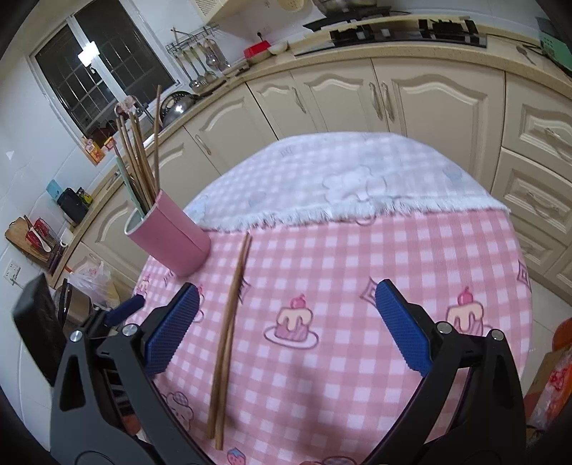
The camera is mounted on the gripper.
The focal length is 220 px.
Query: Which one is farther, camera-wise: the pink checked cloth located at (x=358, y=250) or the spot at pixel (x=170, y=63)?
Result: My answer is the spot at pixel (x=170, y=63).
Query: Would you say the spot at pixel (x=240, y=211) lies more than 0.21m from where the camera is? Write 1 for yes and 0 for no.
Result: 1
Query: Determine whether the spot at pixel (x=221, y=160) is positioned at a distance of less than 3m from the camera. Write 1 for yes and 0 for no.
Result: 1
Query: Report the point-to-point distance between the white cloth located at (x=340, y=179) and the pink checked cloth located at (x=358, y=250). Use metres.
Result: Looks like 0.110m.
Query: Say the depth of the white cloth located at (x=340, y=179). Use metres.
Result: The depth is 0.280m.
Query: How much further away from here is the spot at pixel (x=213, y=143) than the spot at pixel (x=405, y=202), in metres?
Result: 0.908m.
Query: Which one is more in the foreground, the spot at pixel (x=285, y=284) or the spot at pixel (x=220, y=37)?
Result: It's the spot at pixel (x=285, y=284).
